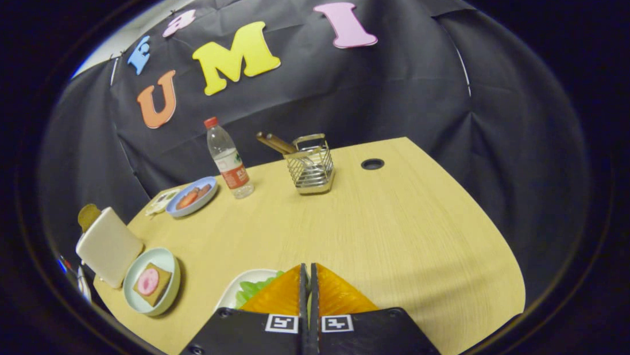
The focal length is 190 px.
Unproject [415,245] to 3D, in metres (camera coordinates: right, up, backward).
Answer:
(0.128, -0.098, -0.194)

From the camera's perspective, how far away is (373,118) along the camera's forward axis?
24.91 inches

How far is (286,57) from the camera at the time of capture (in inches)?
20.92

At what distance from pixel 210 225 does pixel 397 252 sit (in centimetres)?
38.3

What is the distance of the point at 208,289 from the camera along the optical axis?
0.635 feet

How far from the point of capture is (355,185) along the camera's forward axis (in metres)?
0.366

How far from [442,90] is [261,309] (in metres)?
0.819

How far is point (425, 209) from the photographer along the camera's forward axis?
0.807 feet

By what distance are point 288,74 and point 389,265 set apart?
2.281 feet

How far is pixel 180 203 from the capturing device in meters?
0.487

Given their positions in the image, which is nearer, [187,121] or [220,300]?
[220,300]

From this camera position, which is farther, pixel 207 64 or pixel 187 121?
pixel 187 121

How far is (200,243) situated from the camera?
308mm

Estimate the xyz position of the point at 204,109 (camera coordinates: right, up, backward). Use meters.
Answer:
(-0.474, 0.347, -0.644)

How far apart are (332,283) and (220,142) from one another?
39.5 centimetres

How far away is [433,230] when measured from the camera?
0.205 meters

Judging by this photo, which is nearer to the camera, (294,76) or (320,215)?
(320,215)

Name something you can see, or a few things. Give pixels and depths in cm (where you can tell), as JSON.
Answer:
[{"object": "water bottle", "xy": [227, 159]}, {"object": "wire holder", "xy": [310, 168]}, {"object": "toaster", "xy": [107, 246]}, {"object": "white tray", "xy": [232, 289], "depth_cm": 18.1}, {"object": "pale plate", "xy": [165, 258], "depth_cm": 25.6}, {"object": "wooden table", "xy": [399, 239], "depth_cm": 21.3}]
